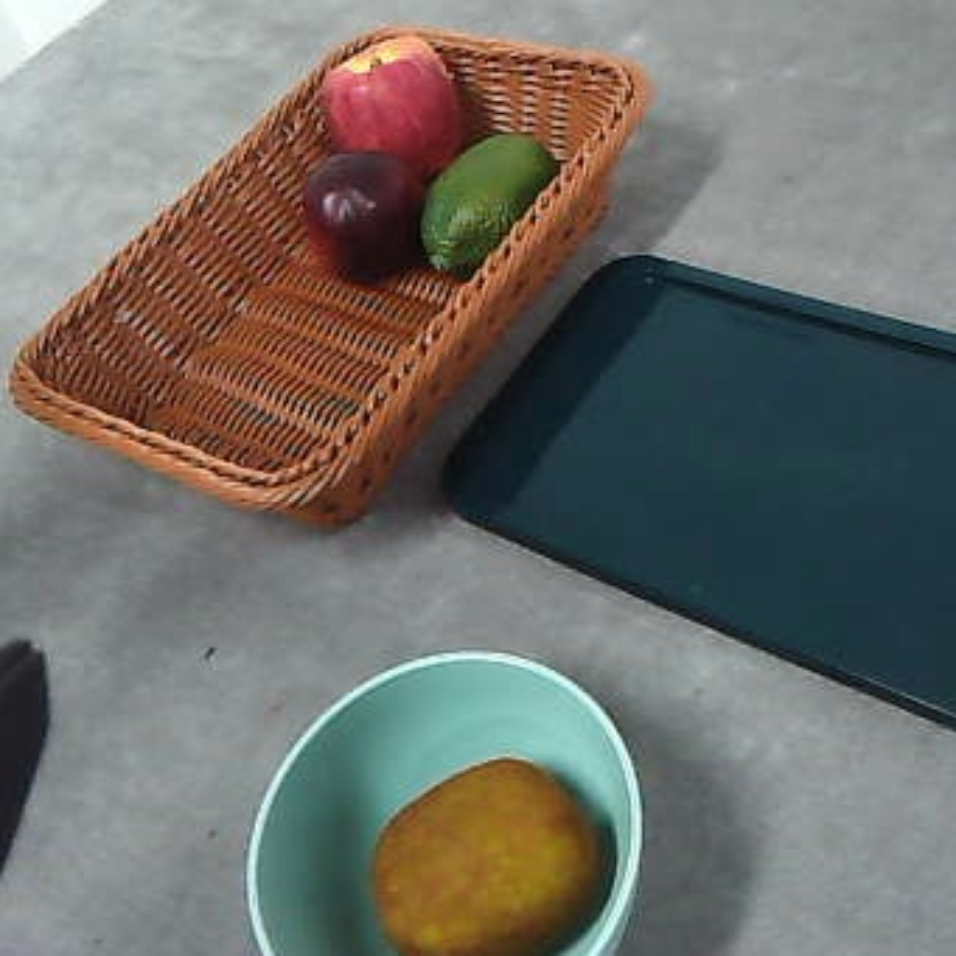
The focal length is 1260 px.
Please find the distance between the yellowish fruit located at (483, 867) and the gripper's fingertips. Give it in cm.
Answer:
Approximately 27.8cm.
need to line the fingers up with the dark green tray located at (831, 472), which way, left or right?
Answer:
Right.
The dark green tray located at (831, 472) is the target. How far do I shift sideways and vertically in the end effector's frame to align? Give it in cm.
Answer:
Right: 12.5cm / down: 14.2cm.
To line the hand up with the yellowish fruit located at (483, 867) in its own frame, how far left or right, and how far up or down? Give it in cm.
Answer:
Left: 0.8cm / down: 20.0cm.
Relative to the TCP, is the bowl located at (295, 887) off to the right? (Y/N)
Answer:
N.
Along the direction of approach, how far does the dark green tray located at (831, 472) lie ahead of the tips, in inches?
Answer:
Approximately 13.5in.
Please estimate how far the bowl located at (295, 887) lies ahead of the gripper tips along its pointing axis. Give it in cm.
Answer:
Approximately 20.7cm.
